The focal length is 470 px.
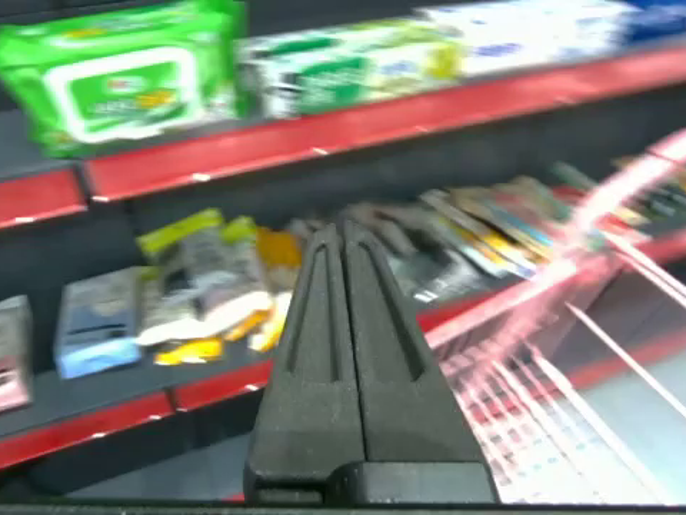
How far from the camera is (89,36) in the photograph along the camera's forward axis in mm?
381

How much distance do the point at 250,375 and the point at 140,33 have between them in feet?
1.816

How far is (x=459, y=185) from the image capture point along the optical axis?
43.89 inches

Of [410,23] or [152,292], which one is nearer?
[410,23]

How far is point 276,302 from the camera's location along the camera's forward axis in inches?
30.80

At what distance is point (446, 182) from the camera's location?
1094 millimetres

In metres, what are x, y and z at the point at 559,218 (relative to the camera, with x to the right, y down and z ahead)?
(0.446, -0.081, 1.014)

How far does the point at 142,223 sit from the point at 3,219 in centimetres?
42.6

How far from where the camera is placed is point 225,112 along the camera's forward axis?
0.461m

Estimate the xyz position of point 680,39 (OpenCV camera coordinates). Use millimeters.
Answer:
(455, -296, 677)

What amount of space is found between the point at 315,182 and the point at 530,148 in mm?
535

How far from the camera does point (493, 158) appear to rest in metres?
1.103

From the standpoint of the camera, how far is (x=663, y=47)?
0.658 m

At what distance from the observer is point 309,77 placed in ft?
1.540

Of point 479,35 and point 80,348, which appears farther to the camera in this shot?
point 80,348

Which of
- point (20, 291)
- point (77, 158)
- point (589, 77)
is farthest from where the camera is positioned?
point (20, 291)

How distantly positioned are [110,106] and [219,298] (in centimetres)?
43.2

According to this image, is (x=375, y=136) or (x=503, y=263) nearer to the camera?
(x=375, y=136)

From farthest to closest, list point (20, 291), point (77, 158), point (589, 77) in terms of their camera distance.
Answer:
point (20, 291) > point (589, 77) > point (77, 158)

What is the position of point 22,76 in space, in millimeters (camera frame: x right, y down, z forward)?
(-263, -149, 361)

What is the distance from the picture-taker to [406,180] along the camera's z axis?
40.96 inches

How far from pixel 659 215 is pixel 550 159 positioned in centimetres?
25.8

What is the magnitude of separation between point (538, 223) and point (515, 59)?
493mm
